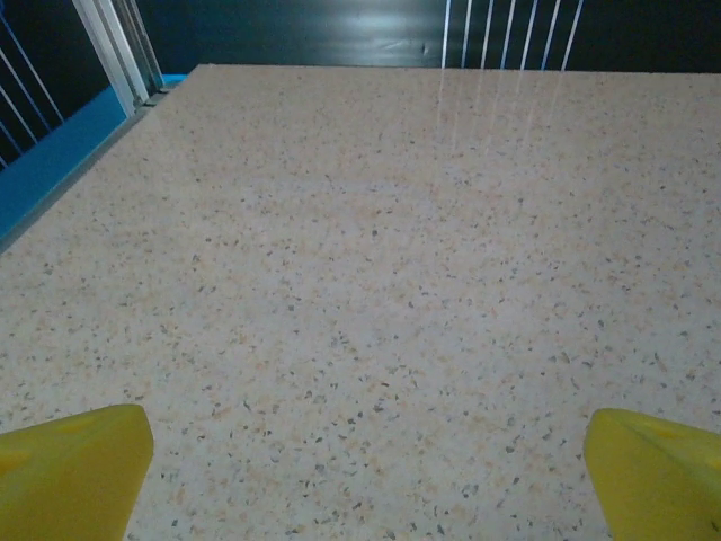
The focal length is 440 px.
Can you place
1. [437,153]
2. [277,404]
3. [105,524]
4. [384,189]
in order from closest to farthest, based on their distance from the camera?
[105,524] < [277,404] < [384,189] < [437,153]

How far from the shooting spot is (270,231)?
0.872ft

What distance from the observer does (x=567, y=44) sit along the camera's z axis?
394mm

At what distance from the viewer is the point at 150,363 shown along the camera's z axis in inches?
8.03

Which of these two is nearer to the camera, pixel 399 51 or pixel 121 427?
pixel 121 427

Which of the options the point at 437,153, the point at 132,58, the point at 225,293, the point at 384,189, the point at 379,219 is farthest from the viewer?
the point at 132,58

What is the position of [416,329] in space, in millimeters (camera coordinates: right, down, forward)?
(27, 29, 210)

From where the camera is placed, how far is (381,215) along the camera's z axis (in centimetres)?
27.1

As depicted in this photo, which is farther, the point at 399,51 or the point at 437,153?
the point at 399,51

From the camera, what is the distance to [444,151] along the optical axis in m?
0.32

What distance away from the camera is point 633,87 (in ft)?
1.23

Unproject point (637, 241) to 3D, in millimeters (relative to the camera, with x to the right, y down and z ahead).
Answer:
(155, -16, 244)

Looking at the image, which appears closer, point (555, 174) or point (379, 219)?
point (379, 219)

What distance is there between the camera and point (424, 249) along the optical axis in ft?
0.81

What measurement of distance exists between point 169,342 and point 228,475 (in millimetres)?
75

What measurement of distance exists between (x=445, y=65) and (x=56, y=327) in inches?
15.22

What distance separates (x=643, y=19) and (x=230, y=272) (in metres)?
0.40

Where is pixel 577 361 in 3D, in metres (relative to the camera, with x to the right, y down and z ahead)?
(0.097, 0.041, 0.194)

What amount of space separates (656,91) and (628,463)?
0.40 meters

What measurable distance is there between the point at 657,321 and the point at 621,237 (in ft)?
0.20

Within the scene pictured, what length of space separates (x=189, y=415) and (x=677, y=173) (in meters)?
0.33

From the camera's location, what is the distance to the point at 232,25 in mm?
431

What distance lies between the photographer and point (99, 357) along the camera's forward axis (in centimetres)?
20.7
